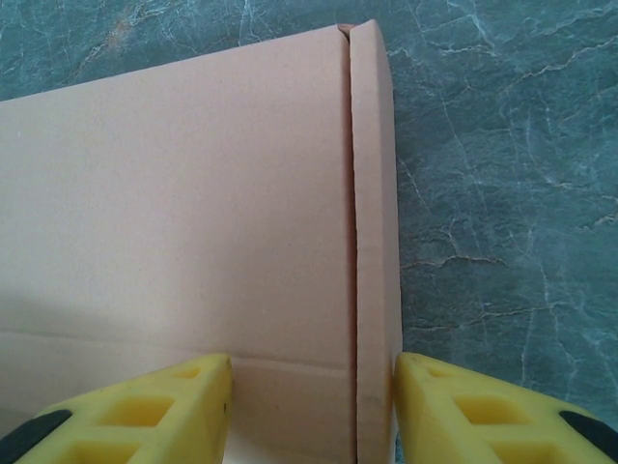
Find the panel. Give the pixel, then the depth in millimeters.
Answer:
(175, 193), 101 millimeters

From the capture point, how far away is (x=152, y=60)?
155 millimetres

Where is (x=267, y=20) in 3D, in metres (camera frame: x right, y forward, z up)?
(-0.016, 0.136, 0.075)

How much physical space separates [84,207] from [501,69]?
0.13 meters

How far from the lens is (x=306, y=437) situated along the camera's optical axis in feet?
0.28

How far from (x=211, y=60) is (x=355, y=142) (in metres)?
0.05

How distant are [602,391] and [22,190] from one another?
183mm

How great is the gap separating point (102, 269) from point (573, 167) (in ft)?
0.45

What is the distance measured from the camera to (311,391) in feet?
0.28

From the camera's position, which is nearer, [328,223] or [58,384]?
[328,223]

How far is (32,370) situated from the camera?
0.398ft

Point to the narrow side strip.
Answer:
(375, 193)

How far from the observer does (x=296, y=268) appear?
88 mm

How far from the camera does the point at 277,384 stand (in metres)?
0.09

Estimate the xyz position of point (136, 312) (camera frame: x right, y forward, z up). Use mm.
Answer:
(-49, 105, -23)

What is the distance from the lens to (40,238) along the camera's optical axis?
0.12 meters

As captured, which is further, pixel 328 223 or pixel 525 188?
pixel 525 188

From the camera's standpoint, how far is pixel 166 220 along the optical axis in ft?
0.33

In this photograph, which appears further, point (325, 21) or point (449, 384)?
point (325, 21)
